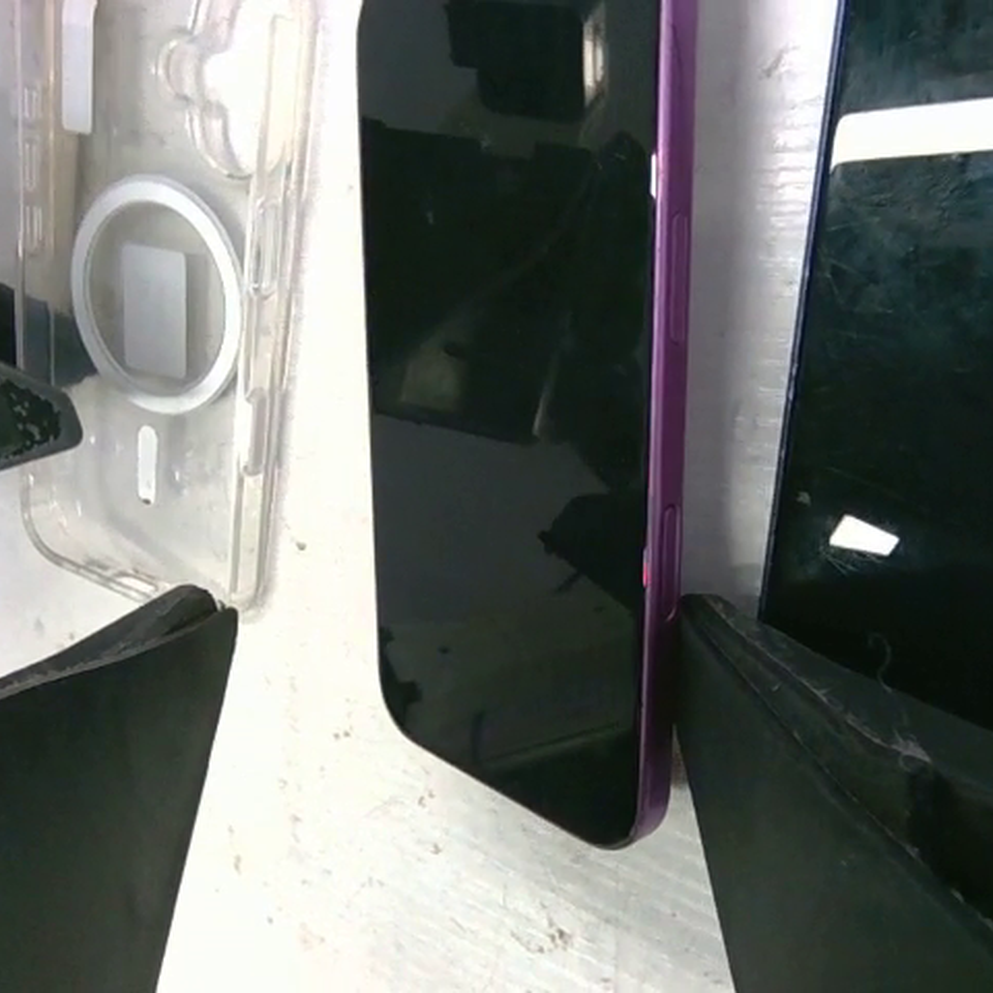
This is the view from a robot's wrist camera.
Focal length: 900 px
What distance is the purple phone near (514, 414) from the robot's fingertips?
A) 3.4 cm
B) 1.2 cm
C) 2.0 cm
A)

